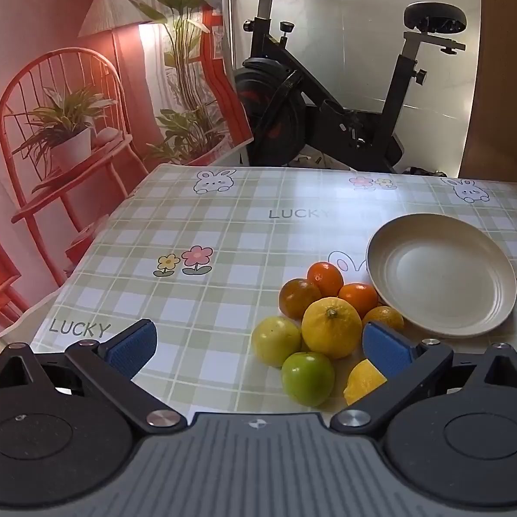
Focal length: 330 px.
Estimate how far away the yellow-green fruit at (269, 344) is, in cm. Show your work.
True span ≈ 4.5 cm
Edge pixels: (256, 357), (294, 323)
Span in pixels = √((294 − 256)² + (357 − 323)²) = 51 px
Depth = focal length × true span / span in pixels = 330 × 4.5 / 51 = 29.1 cm
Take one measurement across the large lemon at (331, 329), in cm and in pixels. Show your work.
True span ≈ 4.9 cm
Edge pixels: (321, 353), (344, 300)
Span in pixels = √((344 − 321)² + (353 − 300)²) = 58 px
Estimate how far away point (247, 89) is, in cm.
122.7
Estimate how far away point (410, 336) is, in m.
0.291
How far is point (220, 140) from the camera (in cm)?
118.2
